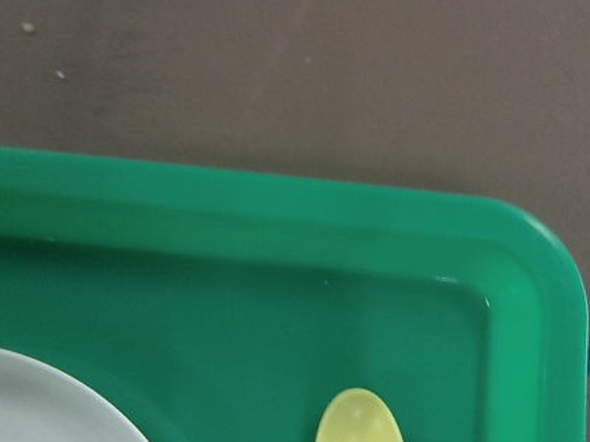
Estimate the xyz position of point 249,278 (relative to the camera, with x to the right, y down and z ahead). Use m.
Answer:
(-0.017, 0.021, 0.235)

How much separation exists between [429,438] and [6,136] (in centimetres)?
19.5

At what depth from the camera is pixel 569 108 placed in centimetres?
25.0

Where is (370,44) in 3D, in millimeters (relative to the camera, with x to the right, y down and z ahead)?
(30, -70, 258)

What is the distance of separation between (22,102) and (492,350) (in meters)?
0.20

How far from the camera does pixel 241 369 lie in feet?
0.76

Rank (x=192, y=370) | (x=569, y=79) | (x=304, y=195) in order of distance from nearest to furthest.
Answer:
(x=304, y=195)
(x=192, y=370)
(x=569, y=79)

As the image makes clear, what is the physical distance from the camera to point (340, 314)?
23.2 centimetres

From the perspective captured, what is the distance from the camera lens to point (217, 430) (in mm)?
228

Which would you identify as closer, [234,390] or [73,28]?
[234,390]

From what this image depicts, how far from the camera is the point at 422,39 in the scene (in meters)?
0.26

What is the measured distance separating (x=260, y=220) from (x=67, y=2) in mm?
127

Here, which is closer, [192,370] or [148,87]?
[192,370]

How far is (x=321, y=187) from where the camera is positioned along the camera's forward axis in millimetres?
211

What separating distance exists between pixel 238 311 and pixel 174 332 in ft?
0.08

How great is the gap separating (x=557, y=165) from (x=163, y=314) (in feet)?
0.53

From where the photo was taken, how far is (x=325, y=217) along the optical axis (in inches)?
8.26

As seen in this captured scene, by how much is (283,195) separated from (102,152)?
0.272 ft

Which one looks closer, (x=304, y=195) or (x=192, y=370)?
(x=304, y=195)

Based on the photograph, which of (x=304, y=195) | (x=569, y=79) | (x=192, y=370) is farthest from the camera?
(x=569, y=79)

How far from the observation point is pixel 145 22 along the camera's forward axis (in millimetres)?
262

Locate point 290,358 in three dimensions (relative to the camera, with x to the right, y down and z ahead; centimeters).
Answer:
(-0.2, 5.0, 23.0)

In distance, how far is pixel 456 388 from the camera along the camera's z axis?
0.743 feet
